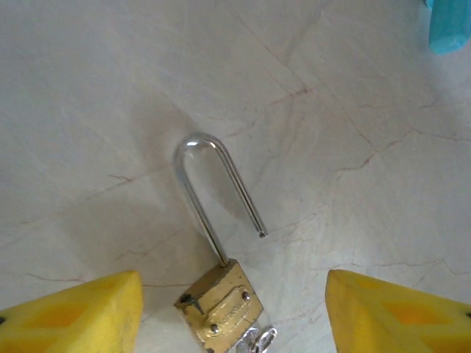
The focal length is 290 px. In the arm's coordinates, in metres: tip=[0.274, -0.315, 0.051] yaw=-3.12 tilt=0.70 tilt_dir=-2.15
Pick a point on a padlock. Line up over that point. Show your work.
Padlock: at (220, 305)
Where the gripper would land: (205, 270)
Offset right in the image ≈ 0.004 m
Offset up in the image ≈ -0.012 m
Image right, in the arm's axes = (cos(yaw), sin(yaw)) = (cos(-3.12), sin(-3.12)) = (-1.000, -0.022)
Image up, in the arm's axes = (-sin(yaw), cos(yaw)) = (0.022, -1.000)
Move = offset right × image right + offset up × image up = 0.004 × (-1.000, -0.022) + (-0.012) × (0.022, -1.000) = (-0.004, 0.012) m
New position = tip + move = (0.274, -0.315) + (-0.004, 0.012) = (0.270, -0.303) m
Distance to move = √((-0.004)² + 0.012²) = 0.013 m
Lined up to begin with (within 0.02 m)? 0.013 < 0.02, so yes
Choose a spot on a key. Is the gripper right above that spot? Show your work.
Key: at (256, 342)
Where the gripper would land: (205, 270)
Offset right in the image ≈ 0.025 m
Offset up in the image ≈ -0.035 m
Image right, in the arm's axes = (cos(yaw), sin(yaw)) = (cos(-3.12), sin(-3.12)) = (-1.000, -0.022)
Image up, in the arm's axes = (-sin(yaw), cos(yaw)) = (0.022, -1.000)
Move = offset right × image right + offset up × image up = 0.025 × (-1.000, -0.022) + (-0.035) × (0.022, -1.000) = (-0.026, 0.034) m
New position = tip + move = (0.274, -0.315) + (-0.026, 0.034) = (0.248, -0.281) m
Distance to move = √((-0.026)² + 0.034²) = 0.043 m
Lined up (within 0.02 m)? 0.043 ≥ 0.02, so no
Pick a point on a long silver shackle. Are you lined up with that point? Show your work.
Long silver shackle: at (239, 186)
Where the gripper would land: (205, 270)
Offset right in the image ≈ 0.018 m
Offset up in the image ≈ 0.036 m
Image right, in the arm's axes = (cos(yaw), sin(yaw)) = (cos(-3.12), sin(-3.12)) = (-1.000, -0.022)
Image up, in the arm's axes = (-sin(yaw), cos(yaw)) = (0.022, -1.000)
Move = offset right × image right + offset up × image up = 0.018 × (-1.000, -0.022) + 0.036 × (0.022, -1.000) = (-0.017, -0.036) m
New position = tip + move = (0.274, -0.315) + (-0.017, -0.036) = (0.257, -0.351) m
Distance to move = √((-0.017)² + (-0.036)²) = 0.040 m
Lined up (within 0.02 m)? 0.040 ≥ 0.02, so no
